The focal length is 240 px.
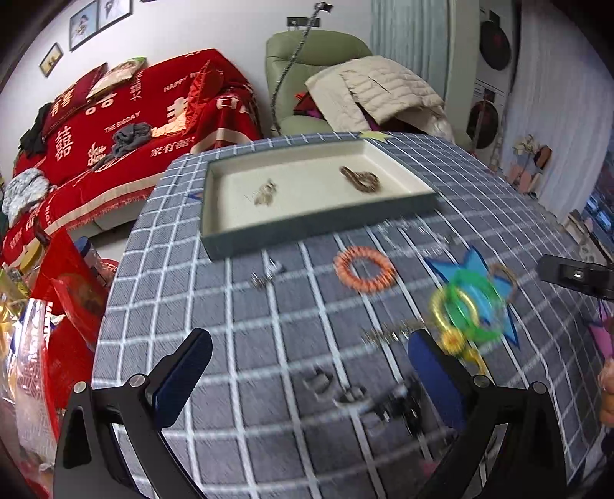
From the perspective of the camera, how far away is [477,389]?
56 mm

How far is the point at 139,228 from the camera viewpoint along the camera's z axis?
0.28 m

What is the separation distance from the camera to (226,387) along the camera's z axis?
149 millimetres

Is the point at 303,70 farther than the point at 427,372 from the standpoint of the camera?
Yes

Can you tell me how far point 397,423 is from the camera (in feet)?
0.42

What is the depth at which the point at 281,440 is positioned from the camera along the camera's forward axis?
124 mm

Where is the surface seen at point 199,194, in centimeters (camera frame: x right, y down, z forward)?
(-17.4, -10.7, 33.5)

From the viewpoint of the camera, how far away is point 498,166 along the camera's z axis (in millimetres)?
1844

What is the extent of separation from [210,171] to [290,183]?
5.48 inches

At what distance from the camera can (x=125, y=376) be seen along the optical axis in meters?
0.14

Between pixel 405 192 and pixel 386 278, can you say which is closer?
pixel 386 278

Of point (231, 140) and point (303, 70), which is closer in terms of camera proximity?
point (231, 140)

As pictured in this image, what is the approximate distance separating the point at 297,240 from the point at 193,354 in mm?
179

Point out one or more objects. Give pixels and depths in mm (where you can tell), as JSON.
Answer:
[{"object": "red-covered sofa", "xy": [135, 116], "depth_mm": 1022}, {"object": "green bangle", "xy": [475, 308]}, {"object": "brown bracelet", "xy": [360, 179]}, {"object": "green armchair", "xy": [307, 50]}, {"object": "orange bracelet", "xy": [365, 269]}]

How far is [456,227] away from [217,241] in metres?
0.29

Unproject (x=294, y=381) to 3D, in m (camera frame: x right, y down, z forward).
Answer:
(-0.011, 0.085, 0.154)

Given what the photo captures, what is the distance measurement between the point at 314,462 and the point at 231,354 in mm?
101

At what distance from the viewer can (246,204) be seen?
11.85 inches
